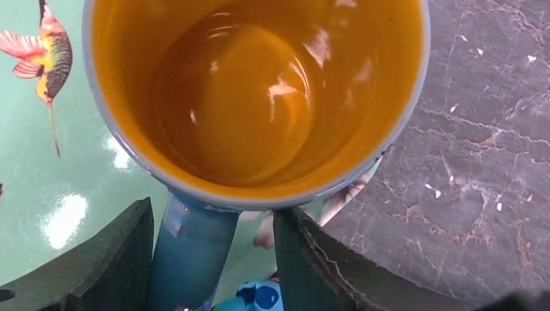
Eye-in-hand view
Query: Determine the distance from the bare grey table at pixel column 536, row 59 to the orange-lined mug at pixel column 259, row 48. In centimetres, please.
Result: ~17.1 cm
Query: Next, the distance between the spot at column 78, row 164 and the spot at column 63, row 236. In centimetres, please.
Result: ~3.5 cm
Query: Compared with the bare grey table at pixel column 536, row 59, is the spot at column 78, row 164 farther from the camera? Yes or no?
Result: no
